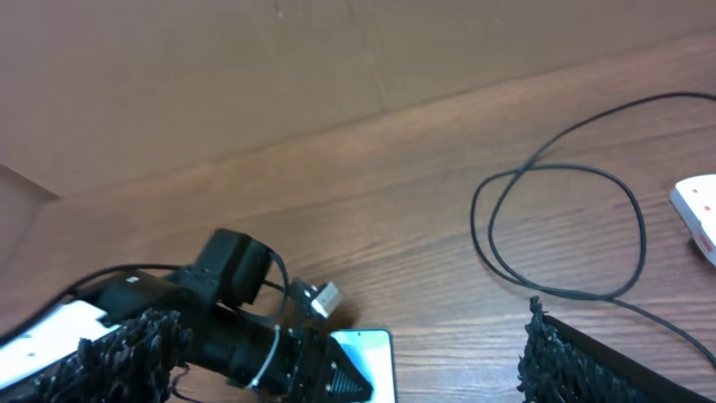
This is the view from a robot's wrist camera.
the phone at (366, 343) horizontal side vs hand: Right.
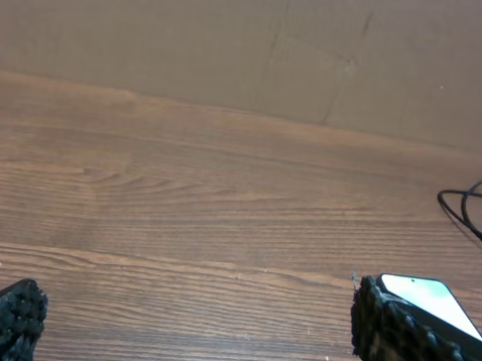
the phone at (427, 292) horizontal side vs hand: Right.
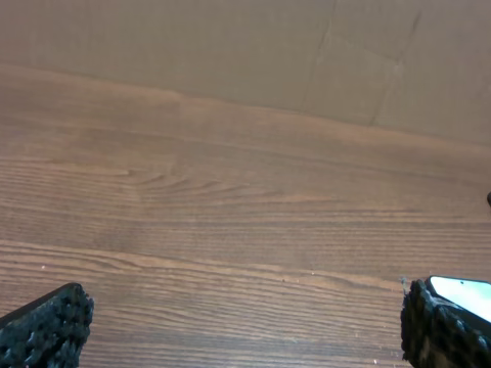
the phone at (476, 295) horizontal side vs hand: Right.
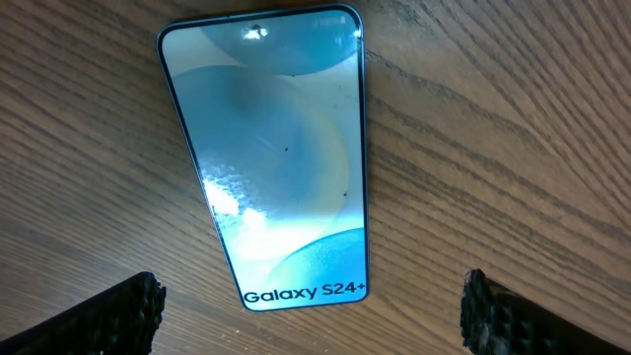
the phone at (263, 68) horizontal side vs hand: Left.
